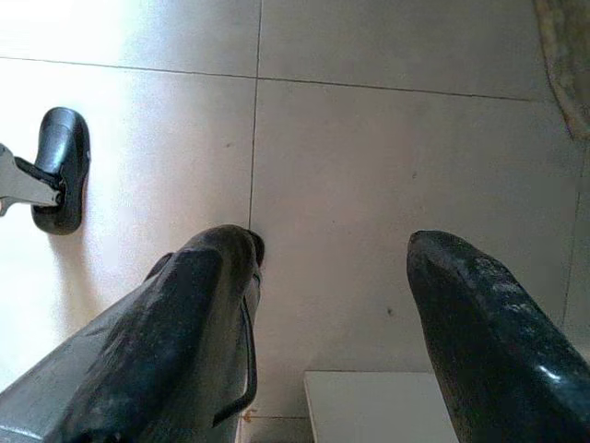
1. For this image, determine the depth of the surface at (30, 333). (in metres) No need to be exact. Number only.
0.61
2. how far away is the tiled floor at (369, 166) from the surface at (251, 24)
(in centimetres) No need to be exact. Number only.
30
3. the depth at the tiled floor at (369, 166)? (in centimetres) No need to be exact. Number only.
62
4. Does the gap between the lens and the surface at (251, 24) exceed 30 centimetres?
yes
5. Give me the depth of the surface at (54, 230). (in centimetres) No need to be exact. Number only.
58
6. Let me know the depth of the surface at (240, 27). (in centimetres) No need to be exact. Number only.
60
